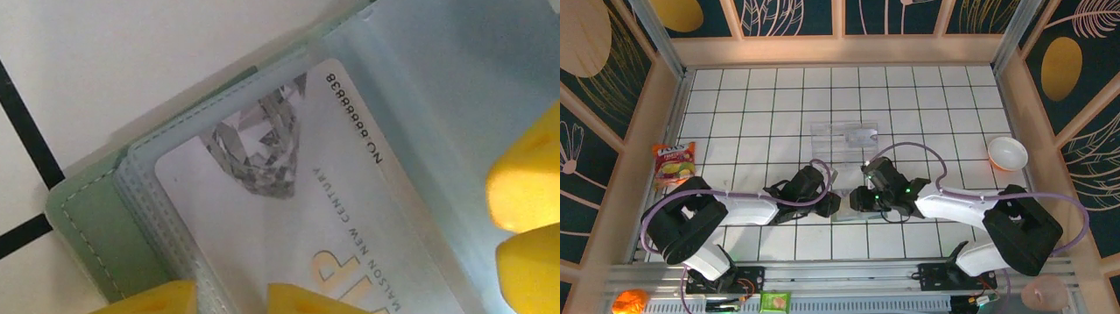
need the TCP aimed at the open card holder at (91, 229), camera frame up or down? up
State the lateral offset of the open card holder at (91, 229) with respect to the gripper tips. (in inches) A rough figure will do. left: 1in
